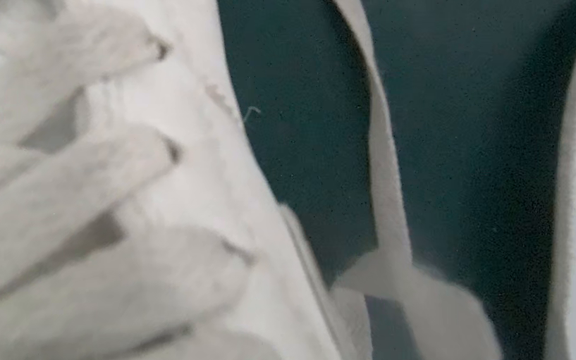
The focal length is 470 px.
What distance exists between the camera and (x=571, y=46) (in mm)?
166

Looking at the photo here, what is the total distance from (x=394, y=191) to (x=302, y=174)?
2.7 centimetres

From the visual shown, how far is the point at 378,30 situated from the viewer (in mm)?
150

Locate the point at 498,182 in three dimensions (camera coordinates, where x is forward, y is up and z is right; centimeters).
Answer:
(16.1, 0.0, 5.7)

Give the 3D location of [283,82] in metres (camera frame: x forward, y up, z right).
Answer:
(0.142, 0.027, -0.002)

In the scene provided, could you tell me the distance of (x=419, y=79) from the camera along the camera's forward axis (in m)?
0.15

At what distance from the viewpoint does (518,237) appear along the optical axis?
16.3 centimetres

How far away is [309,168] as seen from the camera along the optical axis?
14.6cm

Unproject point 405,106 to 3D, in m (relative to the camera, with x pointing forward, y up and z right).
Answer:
(0.153, 0.021, 0.032)

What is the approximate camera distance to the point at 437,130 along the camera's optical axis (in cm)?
15.6

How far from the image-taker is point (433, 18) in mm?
154

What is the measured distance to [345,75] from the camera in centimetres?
14.7

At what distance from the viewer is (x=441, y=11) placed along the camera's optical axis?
0.15m

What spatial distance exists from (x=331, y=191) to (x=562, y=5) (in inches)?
3.37

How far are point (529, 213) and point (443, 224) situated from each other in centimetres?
2.5
